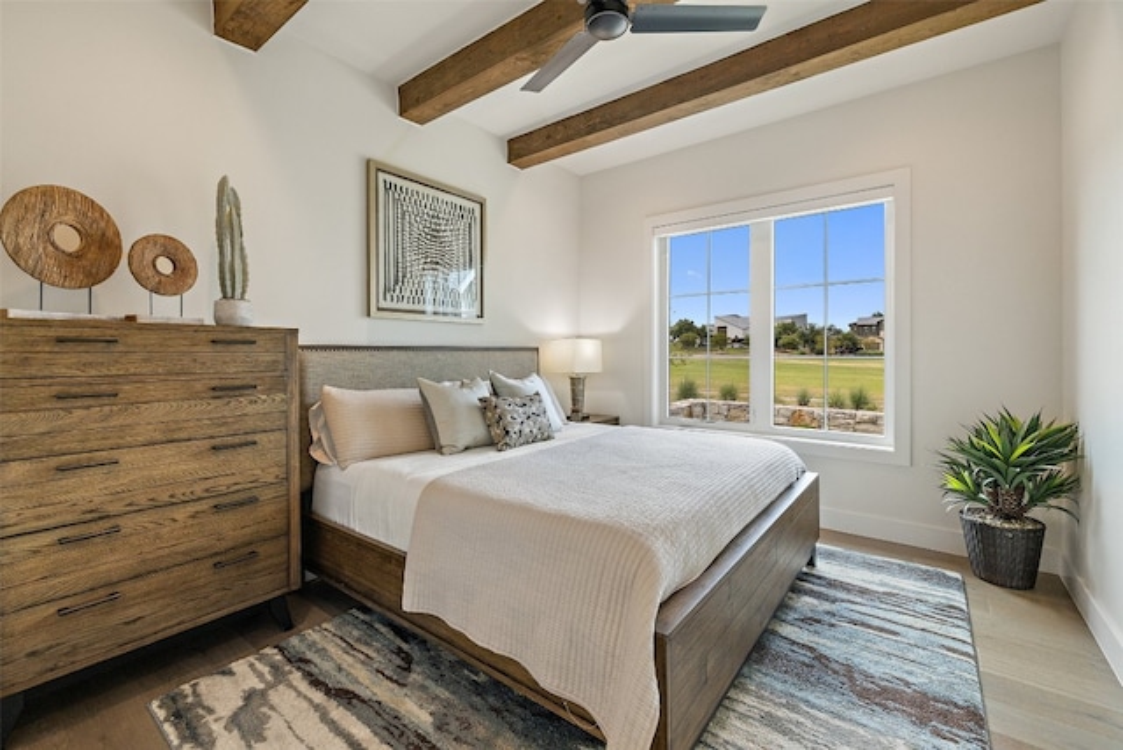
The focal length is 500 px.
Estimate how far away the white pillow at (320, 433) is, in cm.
242.5
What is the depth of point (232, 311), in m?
2.08
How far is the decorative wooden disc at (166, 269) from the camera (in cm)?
204.7
